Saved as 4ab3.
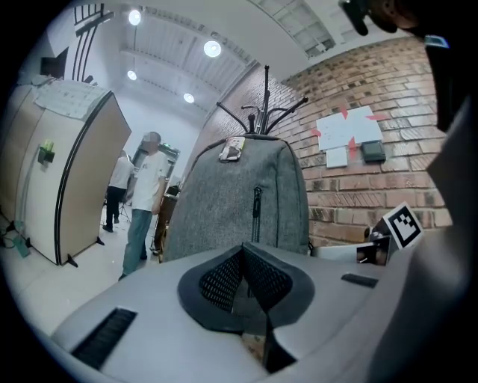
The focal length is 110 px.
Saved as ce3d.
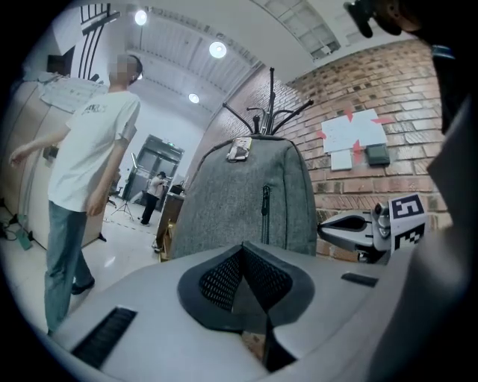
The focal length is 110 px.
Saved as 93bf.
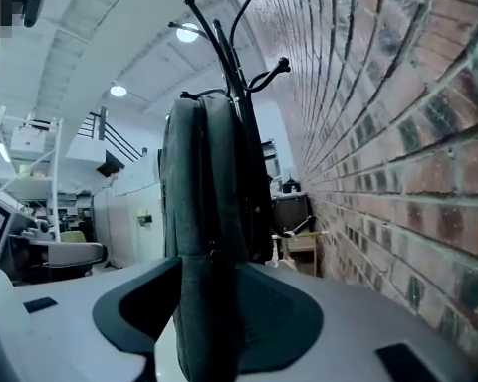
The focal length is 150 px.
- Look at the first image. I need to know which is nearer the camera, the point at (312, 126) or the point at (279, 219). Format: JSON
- {"value": "point at (279, 219)"}
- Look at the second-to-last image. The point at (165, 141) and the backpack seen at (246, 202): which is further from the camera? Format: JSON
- {"value": "point at (165, 141)"}
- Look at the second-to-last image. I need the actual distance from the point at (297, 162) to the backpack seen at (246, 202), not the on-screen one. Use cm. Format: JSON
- {"value_cm": 12.4}
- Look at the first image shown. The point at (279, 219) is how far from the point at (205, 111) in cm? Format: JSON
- {"value_cm": 526.3}
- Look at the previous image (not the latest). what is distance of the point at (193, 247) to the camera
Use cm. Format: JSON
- {"value_cm": 16.1}
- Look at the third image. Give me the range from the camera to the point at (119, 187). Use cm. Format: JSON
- {"value_cm": 188.6}
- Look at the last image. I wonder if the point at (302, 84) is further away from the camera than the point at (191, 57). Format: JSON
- {"value": false}
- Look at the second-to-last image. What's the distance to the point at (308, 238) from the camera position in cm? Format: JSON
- {"value_cm": 14.9}
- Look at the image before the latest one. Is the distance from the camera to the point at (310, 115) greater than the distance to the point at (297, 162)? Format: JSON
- {"value": true}
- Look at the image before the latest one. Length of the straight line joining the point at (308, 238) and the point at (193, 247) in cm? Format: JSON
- {"value_cm": 18.0}
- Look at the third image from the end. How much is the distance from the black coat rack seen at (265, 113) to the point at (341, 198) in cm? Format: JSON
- {"value_cm": 45.9}
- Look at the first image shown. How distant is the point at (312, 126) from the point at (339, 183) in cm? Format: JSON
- {"value_cm": 36.3}
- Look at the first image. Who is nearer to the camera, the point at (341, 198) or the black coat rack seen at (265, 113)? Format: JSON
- {"value": "point at (341, 198)"}
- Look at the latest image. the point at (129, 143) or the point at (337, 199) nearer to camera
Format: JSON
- {"value": "point at (337, 199)"}
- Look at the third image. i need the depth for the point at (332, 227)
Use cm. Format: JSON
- {"value_cm": 82.0}
